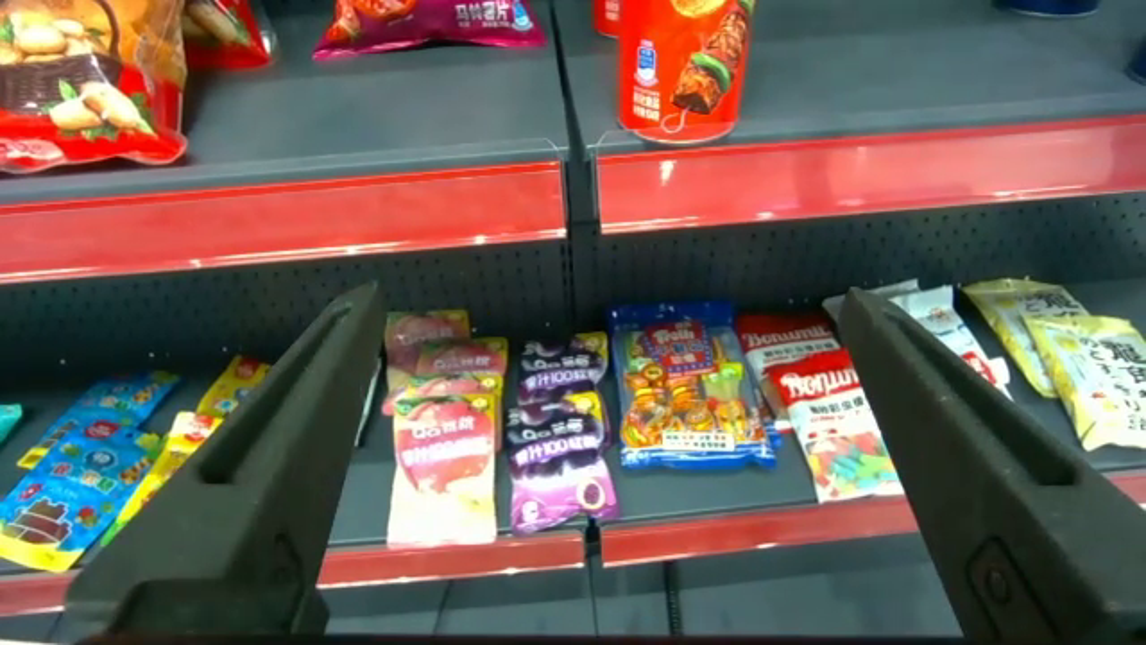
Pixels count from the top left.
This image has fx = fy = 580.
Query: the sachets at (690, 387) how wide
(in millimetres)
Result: 154
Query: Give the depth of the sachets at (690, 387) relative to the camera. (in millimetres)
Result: 665
